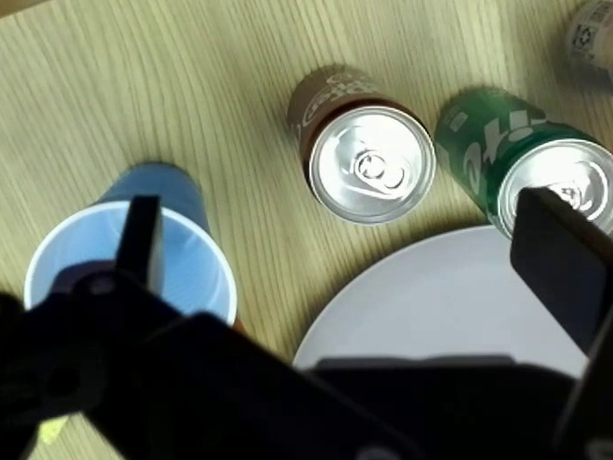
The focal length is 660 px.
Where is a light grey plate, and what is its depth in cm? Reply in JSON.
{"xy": [433, 303], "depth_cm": 40.9}
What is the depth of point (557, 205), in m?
0.146
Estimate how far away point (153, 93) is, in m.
0.385
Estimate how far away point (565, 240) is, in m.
0.138
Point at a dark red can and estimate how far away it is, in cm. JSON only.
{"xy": [370, 165], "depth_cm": 27.6}
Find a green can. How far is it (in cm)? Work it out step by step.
Location: (474, 137)
Edges: (496, 229), (554, 121)
Apparent span = √((554 − 496)² + (229 − 121)²) = 123 px
Real span ≈ 5.5 cm
Depth = focal length × real span / apparent span = 660 × 5.5 / 123 = 29.5 cm
